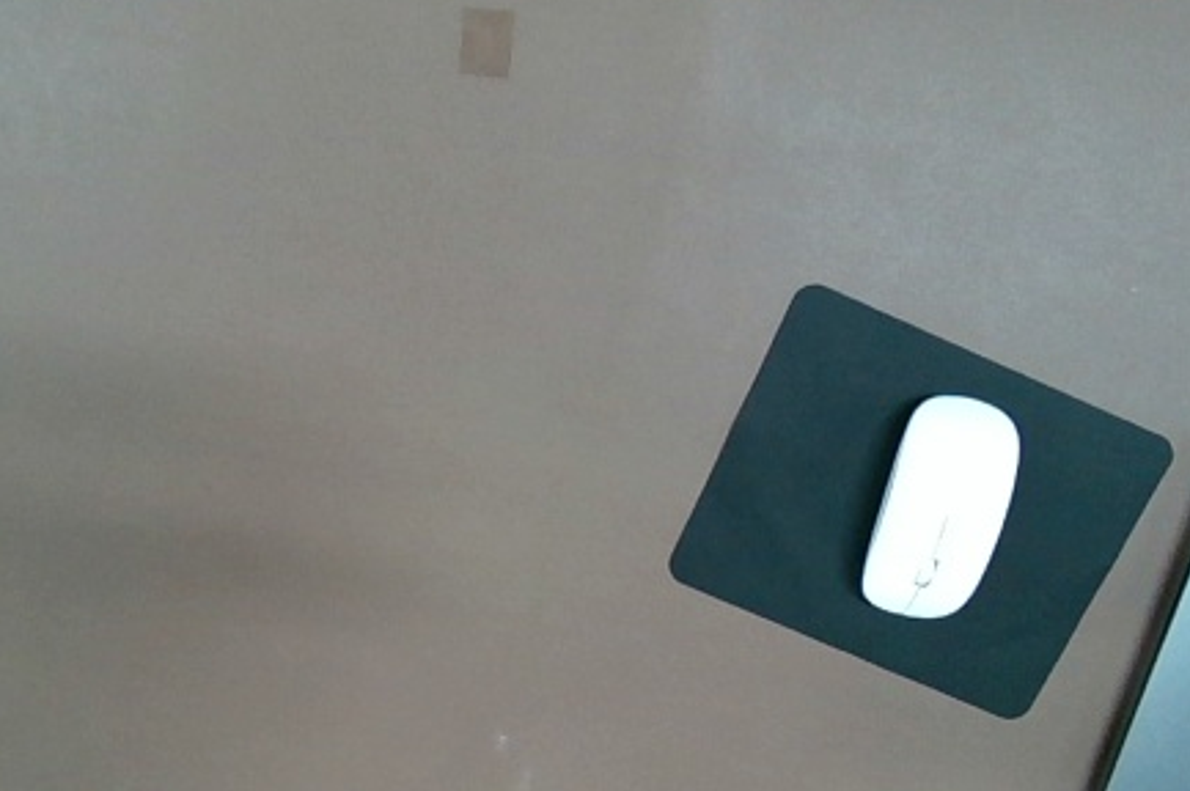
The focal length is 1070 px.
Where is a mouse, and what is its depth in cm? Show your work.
Pixel: (938, 503)
Edges: (907, 616), (978, 402)
Size in the image = sqrt((978 - 907)^2 + (616 - 402)^2) = 225 px
Physical size: about 10.9 cm
Depth = focal length * physical size / size in the image = 1070 * 10.9 / 225 = 51.8 cm
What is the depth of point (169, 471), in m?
0.546
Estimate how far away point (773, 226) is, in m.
0.509
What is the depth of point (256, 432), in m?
0.540
